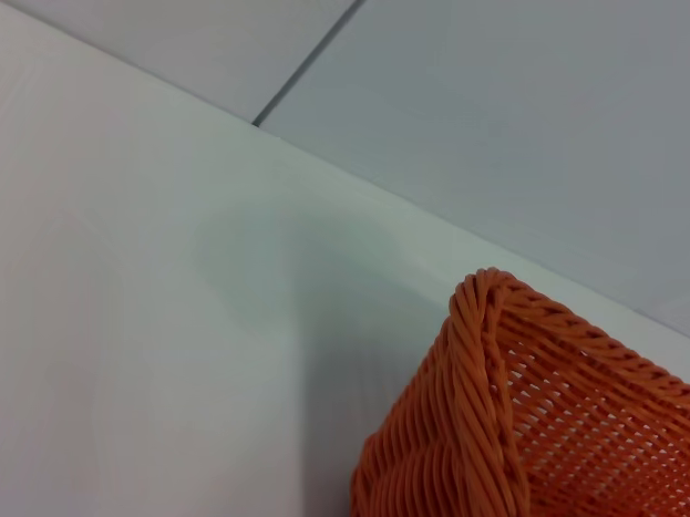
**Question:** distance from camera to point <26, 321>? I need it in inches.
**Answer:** 9.0

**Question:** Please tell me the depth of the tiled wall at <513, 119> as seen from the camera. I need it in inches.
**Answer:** 15.2

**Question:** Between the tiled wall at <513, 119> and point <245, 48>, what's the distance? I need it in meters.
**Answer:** 0.156

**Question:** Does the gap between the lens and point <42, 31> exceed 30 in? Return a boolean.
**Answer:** false

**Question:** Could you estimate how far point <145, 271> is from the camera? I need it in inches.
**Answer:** 10.7

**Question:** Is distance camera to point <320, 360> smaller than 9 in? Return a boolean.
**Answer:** false

